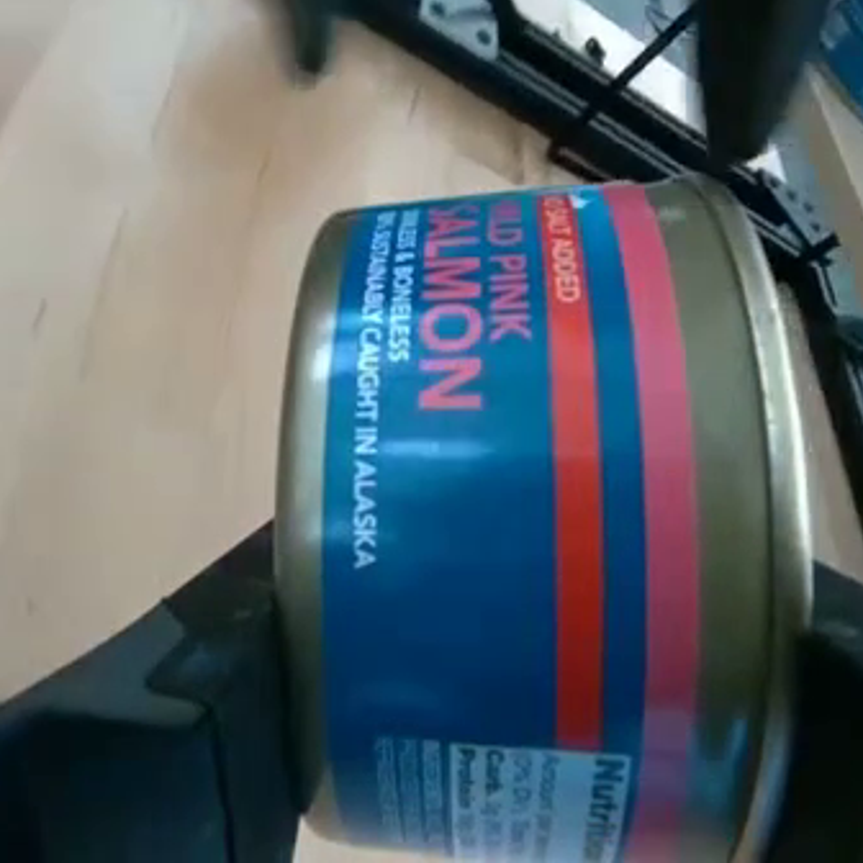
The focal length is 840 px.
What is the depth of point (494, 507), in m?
0.071
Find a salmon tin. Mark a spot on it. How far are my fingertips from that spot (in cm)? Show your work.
Where the fingertips would meet: at (478, 543), depth ≈ 10.9 cm
Salmon tin: at (540, 517), depth ≈ 7.0 cm
Forward = object depth − fingertip depth = 7.0 − 10.9 = -3.9 cm
Right of the fingertips ≈ 0.2 cm
Down from the fingertips ≈ -0.9 cm
Distance = √(forward² + right² + down²) = √((-3.9)² + 0.2² + (-0.9)²) = 4.0 cm
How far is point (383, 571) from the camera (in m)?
0.072
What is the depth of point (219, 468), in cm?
27.2
